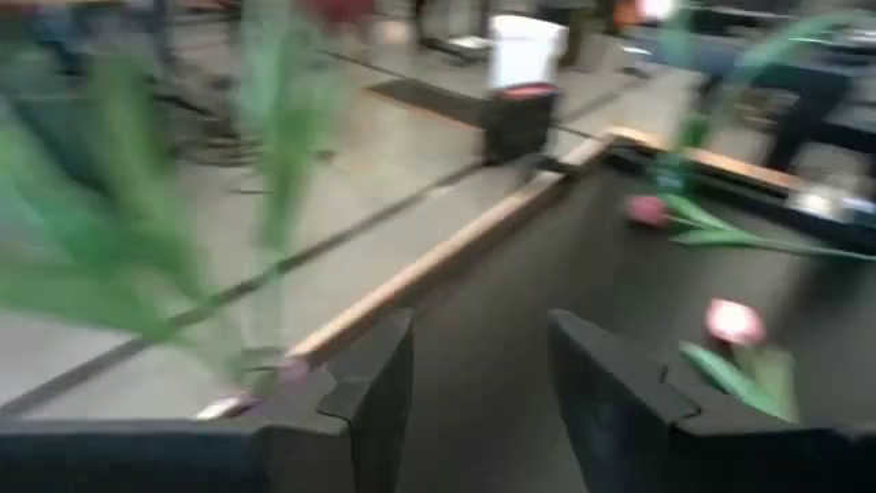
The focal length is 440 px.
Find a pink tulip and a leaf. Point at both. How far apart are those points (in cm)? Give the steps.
Pink tulip: at (734, 323), depth ≈ 42.2 cm
Leaf: at (713, 364), depth ≈ 39.6 cm
Gap across the image ≈ 4.9 cm
Depth gap = 42.2 − 39.6 = 2.6 cm
Straight-line distance = √(gap across the image² + depth gap²) = √(4.9² + 2.6²) = 5.5 cm
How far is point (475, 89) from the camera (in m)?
3.594
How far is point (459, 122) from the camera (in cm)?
302.6
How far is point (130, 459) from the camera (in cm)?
3.6
